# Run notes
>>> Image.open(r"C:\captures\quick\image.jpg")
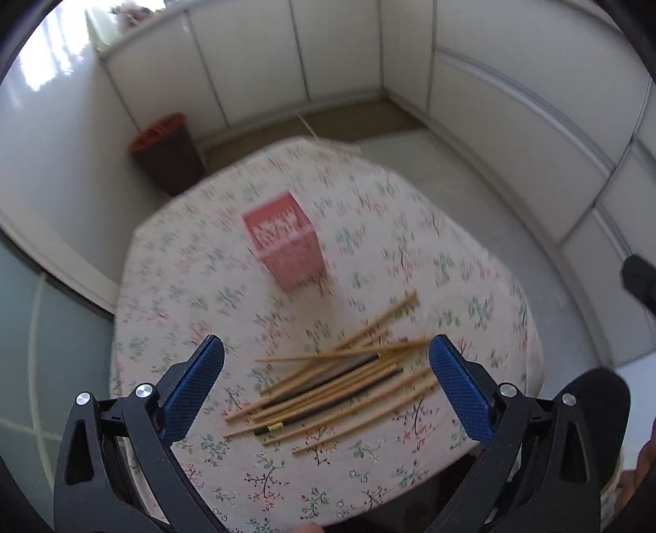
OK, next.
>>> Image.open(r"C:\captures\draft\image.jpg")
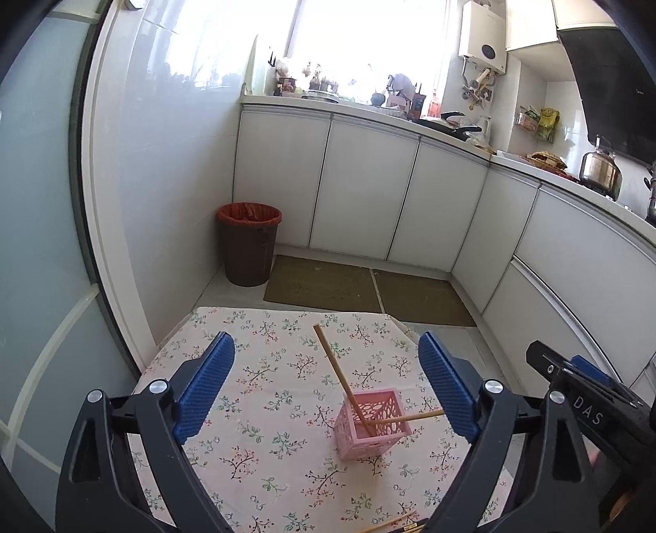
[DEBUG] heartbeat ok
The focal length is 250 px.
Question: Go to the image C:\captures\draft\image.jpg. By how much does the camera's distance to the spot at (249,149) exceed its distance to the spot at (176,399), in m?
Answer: 0.931

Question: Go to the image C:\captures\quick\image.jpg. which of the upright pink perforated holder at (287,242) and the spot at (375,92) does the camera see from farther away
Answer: spot at (375,92)

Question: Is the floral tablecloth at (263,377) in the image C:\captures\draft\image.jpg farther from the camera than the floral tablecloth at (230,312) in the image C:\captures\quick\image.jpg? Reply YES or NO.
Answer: YES

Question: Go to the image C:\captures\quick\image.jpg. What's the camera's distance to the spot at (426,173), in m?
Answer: 0.801

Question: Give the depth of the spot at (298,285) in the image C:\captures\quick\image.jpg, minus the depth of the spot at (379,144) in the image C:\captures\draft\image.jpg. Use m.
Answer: -0.641

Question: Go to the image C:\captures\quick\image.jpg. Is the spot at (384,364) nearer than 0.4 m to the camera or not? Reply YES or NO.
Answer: YES

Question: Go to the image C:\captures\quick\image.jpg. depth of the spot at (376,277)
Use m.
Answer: 0.338

